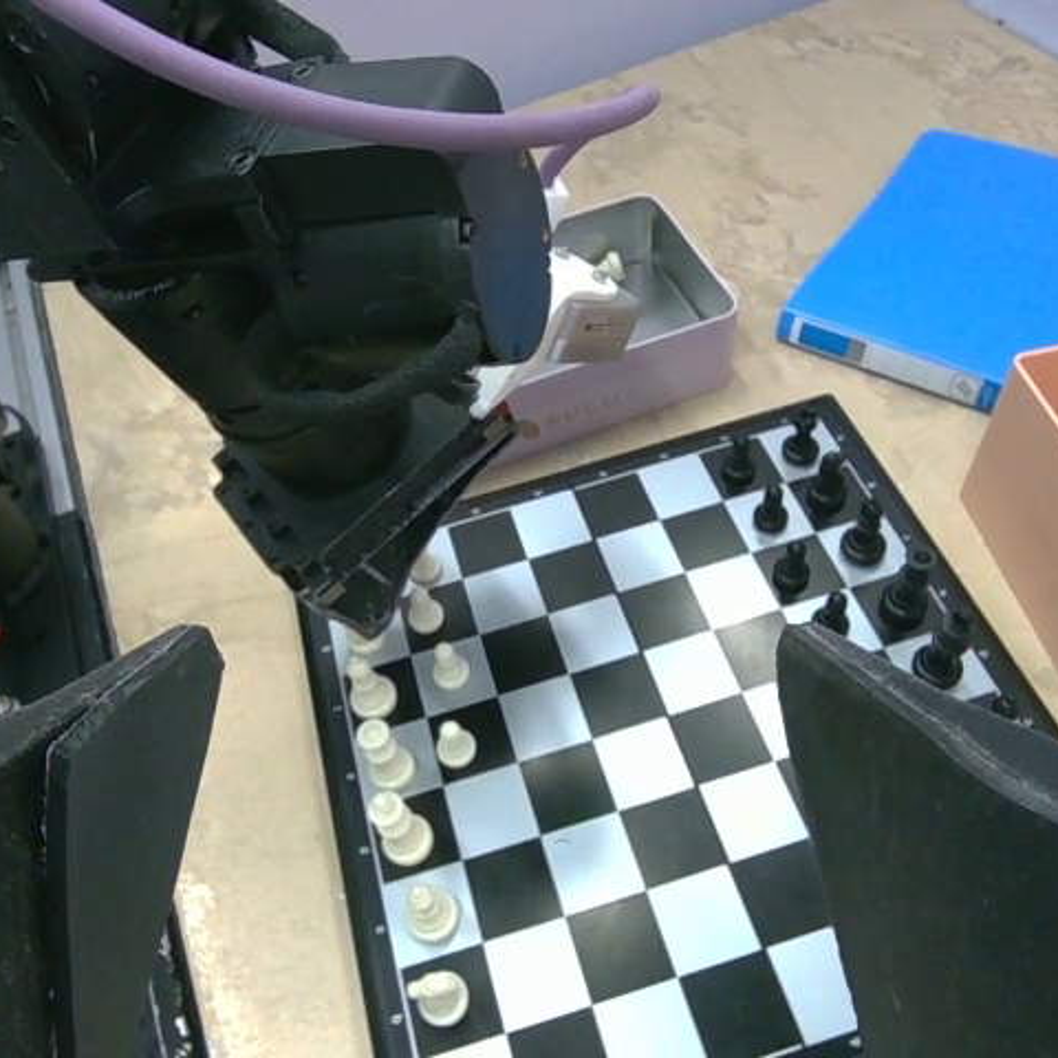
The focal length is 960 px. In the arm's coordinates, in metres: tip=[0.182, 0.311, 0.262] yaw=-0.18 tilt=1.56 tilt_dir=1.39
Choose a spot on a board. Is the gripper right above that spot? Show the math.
Board: pixel (646, 942)
Going straight down, the gripper lands at: (588, 999)
Error right in the picture ~ 0.021 m
Error up in the picture ~ 0.018 m
Picture right, in the arm's axes = (cos(yaw), sin(yaw)) = (cos(-0.18), sin(-0.18)) = (0.984, -0.179)
Picture up, in the arm's axes = (-sin(yaw), cos(yaw)) = (0.179, 0.984)
Move = error right * picture right + error up * picture up = 0.021 * (0.984, -0.179) + 0.018 * (0.179, 0.984) = (0.024, 0.014) m
Goal = tip + move = (0.182, 0.311) + (0.024, 0.014) = (0.206, 0.325) m
Length of the move = sqrt(0.024**2 + 0.014**2) = 0.028 m
Lined up (within 0.02 m)? 0.028 >= 0.02, so no
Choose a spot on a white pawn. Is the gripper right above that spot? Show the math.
White pawn: pixel (393, 765)
Going straight down, the gripper lands at: (588, 999)
Error right in the picture ~ -0.072 m
Error up in the picture ~ 0.085 m
Picture right, in the arm's axes = (cos(yaw), sin(yaw)) = (cos(-0.18), sin(-0.18)) = (0.984, -0.179)
Picture up, in the arm's axes = (-sin(yaw), cos(yaw)) = (0.179, 0.984)
Move = error right * picture right + error up * picture up = -0.072 * (0.984, -0.179) + 0.085 * (0.179, 0.984) = (-0.056, 0.097) m
Goal = tip + move = (0.182, 0.311) + (-0.056, 0.097) = (0.126, 0.408) m
Length of the move = sqrt((-0.056)**2 + 0.097**2) = 0.112 m
Lined up (within 0.02 m)? 0.112 >= 0.02, so no
